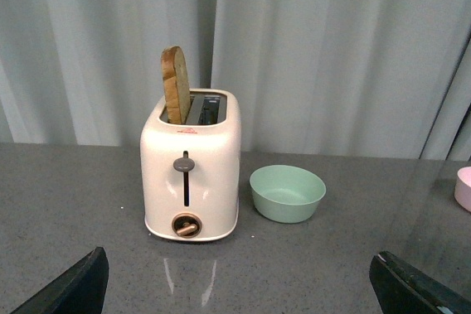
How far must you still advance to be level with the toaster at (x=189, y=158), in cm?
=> 27.0 cm.
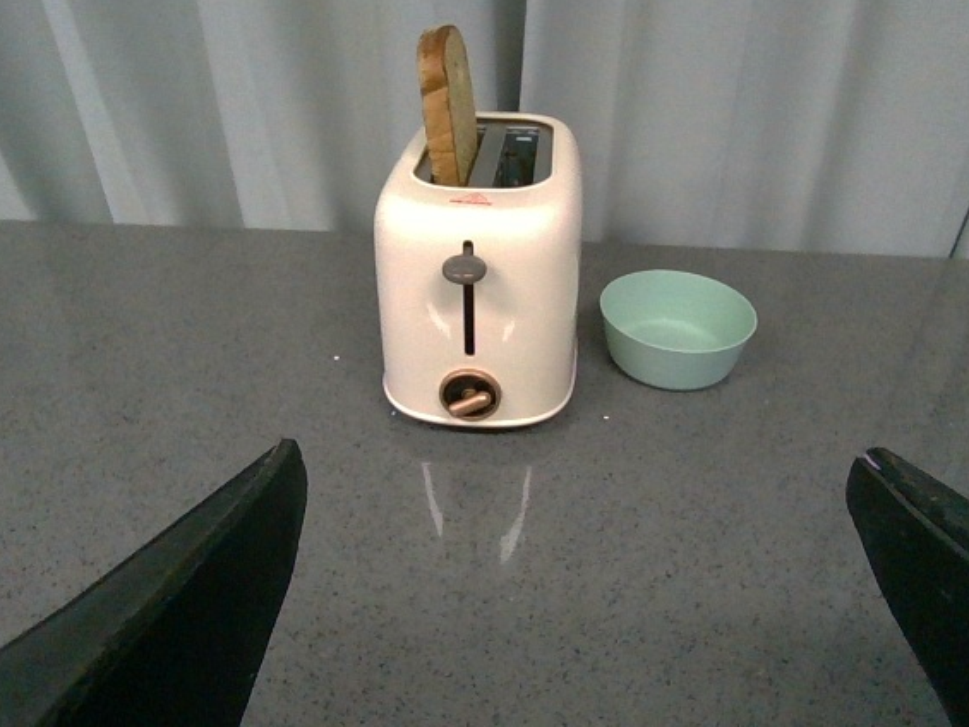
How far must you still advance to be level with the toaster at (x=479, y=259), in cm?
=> 27.0 cm.
